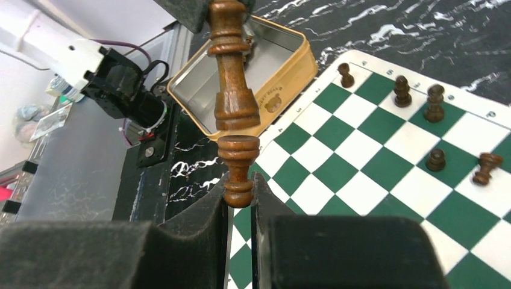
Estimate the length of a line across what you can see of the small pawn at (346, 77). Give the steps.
Physical size ≈ 3.2 cm
Opposite edges: (343, 63), (349, 87)
Size in the image = √((349 − 343)² + (87 − 63)²) = 25 px
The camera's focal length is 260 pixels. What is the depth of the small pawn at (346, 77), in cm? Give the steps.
Distance = focal length × physical size / size in the image = 260 × 3.2 / 25 = 33.3 cm
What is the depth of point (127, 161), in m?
0.499
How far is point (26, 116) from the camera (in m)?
1.654
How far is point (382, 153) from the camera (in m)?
0.275
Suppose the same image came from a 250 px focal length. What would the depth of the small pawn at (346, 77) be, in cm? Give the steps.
Distance = focal length × physical size / size in the image = 250 × 3.2 / 25 = 32.0 cm
